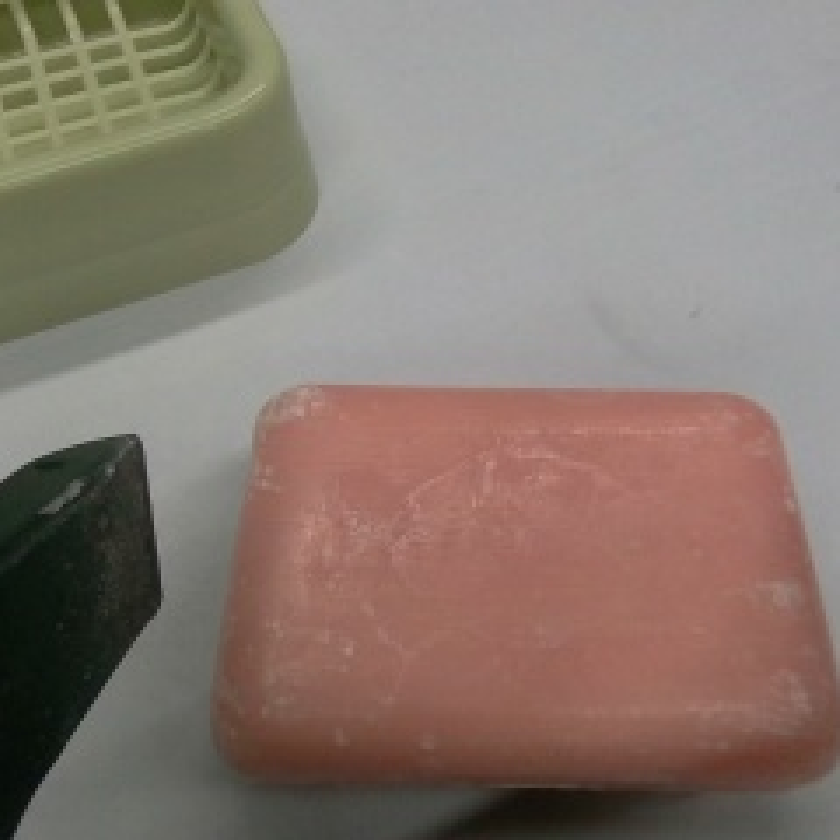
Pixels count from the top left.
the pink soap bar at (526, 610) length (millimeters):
73
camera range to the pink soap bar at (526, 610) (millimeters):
92
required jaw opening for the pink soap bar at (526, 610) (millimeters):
50
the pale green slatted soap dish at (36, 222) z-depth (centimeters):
13.0
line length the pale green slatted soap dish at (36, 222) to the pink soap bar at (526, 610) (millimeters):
106
